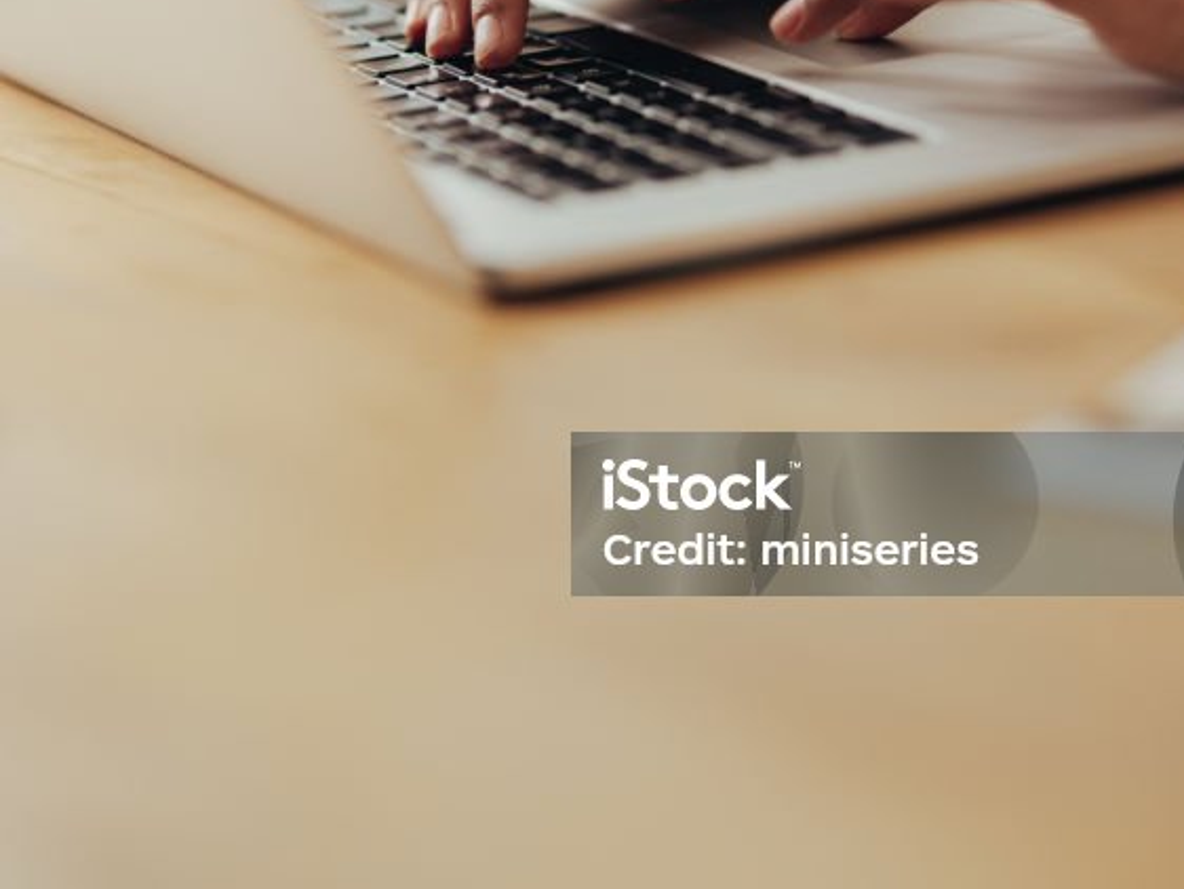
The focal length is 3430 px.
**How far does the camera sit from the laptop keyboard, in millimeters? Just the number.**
922

